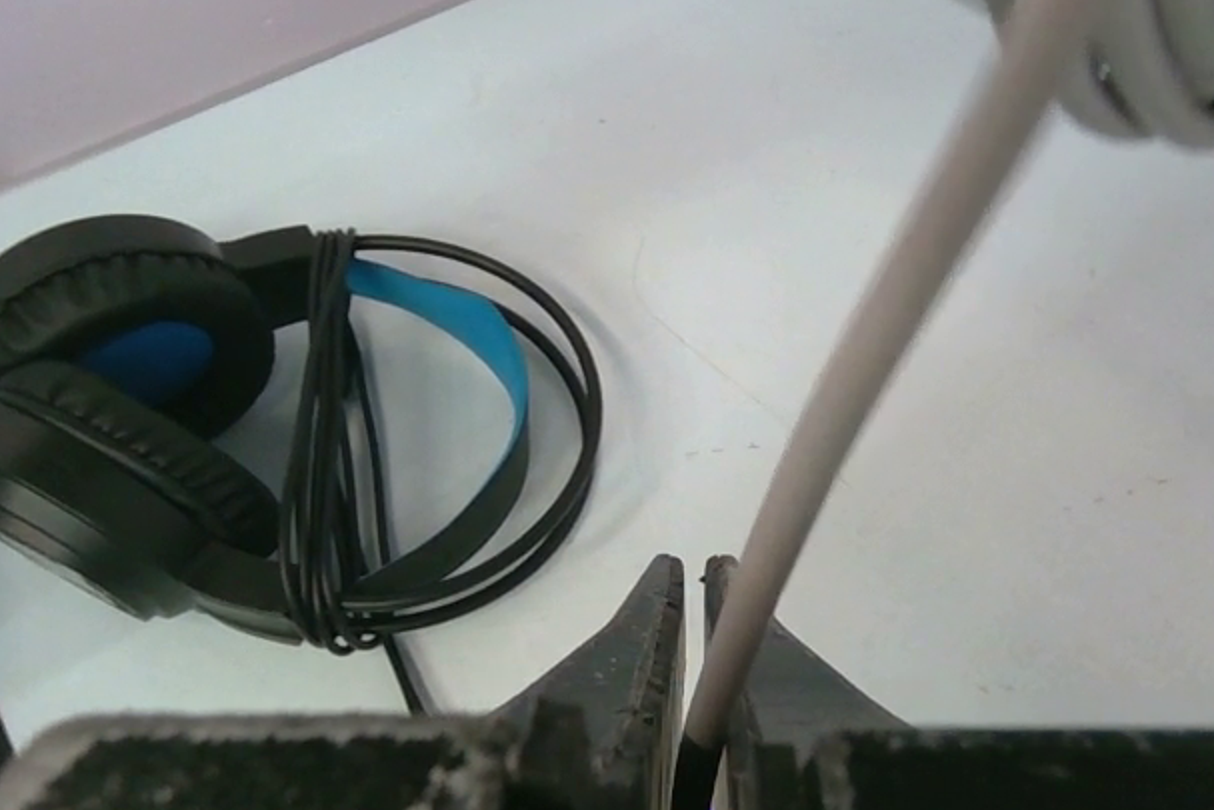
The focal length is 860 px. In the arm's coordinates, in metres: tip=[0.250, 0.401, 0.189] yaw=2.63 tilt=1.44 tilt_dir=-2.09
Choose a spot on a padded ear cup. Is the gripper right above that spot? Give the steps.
Padded ear cup: at (67, 397)
Spot straight below the gripper: (694, 795)
Error right in the picture ≈ -0.193 m
Error up in the picture ≈ 0.096 m
Picture right, in the arm's axes = (cos(yaw), sin(yaw)) = (cos(2.63), sin(2.63)) = (-0.872, 0.490)
Picture up, in the arm's axes = (-sin(yaw), cos(yaw)) = (-0.490, -0.872)
Move = error right · picture right + error up · picture up = -0.193 · (-0.872, 0.490) + 0.096 · (-0.490, -0.872) = (0.121, -0.178) m
Target = tip + move = (0.250, 0.401) + (0.121, -0.178) = (0.371, 0.223) m
Length of the move = √(0.121² + (-0.178)²) = 0.215 m
Lined up (within 0.02 m)? 0.215 ≥ 0.02, so no
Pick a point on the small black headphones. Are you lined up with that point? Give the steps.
Small black headphones: at (125, 313)
Spot straight below the gripper: (694, 795)
Error right in the picture ≈ -0.193 m
Error up in the picture ≈ 0.138 m
Picture right, in the arm's axes = (cos(yaw), sin(yaw)) = (cos(2.63), sin(2.63)) = (-0.872, 0.490)
Picture up, in the arm's axes = (-sin(yaw), cos(yaw)) = (-0.490, -0.872)
Move = error right · picture right + error up · picture up = -0.193 · (-0.872, 0.490) + 0.138 · (-0.490, -0.872) = (0.101, -0.215) m
Target = tip + move = (0.250, 0.401) + (0.101, -0.215) = (0.351, 0.186) m
Length of the move = √(0.101² + (-0.215)²) = 0.238 m
Lined up (within 0.02 m)? 0.238 ≥ 0.02, so no
